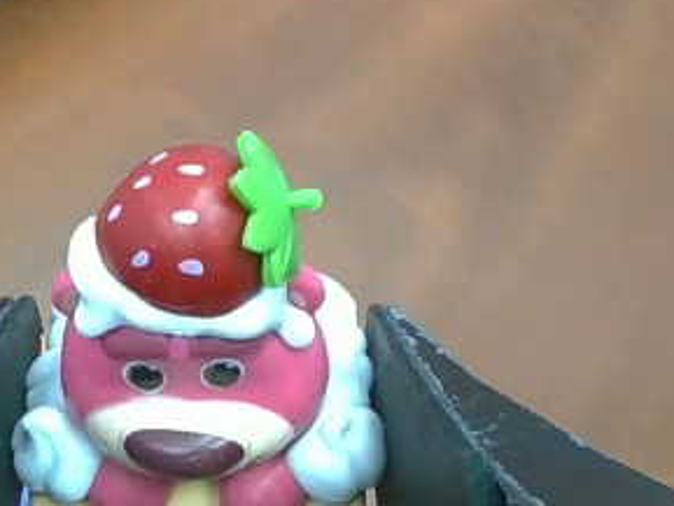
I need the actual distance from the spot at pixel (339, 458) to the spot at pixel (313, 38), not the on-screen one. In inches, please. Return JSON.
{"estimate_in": 12.9}

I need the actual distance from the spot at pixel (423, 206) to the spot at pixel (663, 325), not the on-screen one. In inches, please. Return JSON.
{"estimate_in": 4.5}

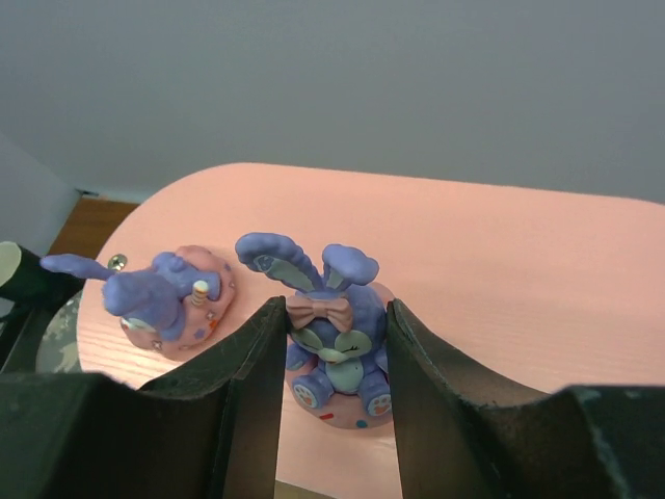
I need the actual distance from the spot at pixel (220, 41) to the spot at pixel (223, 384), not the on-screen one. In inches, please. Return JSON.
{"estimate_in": 17.2}

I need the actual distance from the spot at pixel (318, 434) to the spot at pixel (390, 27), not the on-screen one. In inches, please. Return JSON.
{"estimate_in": 13.3}

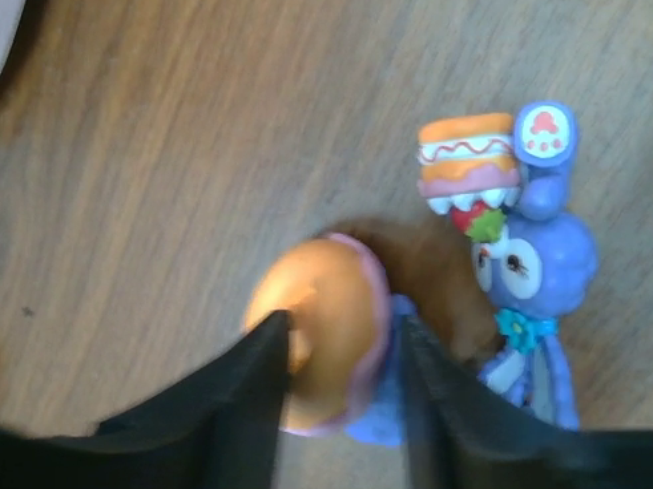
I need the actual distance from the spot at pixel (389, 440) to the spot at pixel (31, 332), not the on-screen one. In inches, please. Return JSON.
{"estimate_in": 7.0}

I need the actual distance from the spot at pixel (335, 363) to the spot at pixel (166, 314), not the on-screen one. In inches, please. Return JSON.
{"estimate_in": 4.0}

